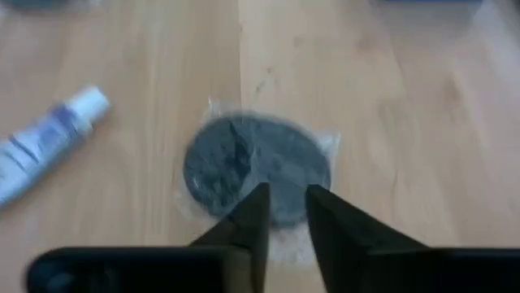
Calculate the end-effector-frame translation, excluding approach, that aligns the gripper with the small white tube. In cm, please. A rough figure will do. Spell it out.
left fifteen centimetres, up zero centimetres

